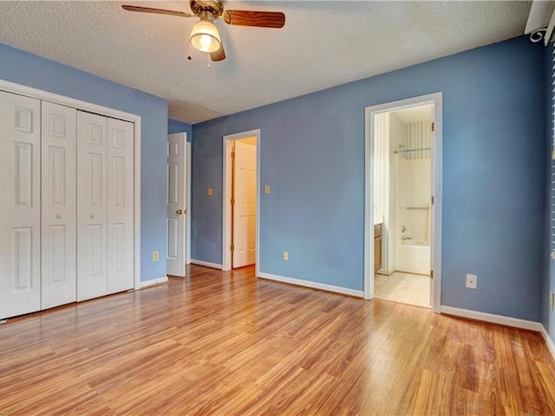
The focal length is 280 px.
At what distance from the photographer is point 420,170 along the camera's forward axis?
507cm

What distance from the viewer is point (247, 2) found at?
1929 mm

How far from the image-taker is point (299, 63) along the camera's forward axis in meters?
2.74

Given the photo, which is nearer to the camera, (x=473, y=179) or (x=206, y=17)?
(x=206, y=17)

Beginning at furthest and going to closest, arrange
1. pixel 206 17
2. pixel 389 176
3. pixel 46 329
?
pixel 389 176
pixel 46 329
pixel 206 17

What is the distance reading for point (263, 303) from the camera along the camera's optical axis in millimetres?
2973

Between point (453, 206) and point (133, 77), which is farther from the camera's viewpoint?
point (133, 77)

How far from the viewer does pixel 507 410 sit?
1406 millimetres

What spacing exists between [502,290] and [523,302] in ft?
0.51

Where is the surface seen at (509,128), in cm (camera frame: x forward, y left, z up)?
(236, -195, 67)

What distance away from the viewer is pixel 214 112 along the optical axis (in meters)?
4.23

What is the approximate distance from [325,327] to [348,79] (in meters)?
2.57

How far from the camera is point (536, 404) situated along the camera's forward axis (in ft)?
4.76

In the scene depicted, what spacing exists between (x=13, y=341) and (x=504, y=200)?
4050 millimetres

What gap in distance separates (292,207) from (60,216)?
2.52m

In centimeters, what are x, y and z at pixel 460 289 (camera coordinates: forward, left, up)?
(257, -167, -75)

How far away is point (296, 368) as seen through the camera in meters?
1.77

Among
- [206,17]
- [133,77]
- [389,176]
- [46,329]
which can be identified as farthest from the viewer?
[389,176]

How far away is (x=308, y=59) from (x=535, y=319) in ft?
9.70

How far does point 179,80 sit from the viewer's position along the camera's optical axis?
3.14 m

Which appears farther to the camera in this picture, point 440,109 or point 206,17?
point 440,109

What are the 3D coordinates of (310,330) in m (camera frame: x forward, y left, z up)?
(2.33, -0.28, -1.01)

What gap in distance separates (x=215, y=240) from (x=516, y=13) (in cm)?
420
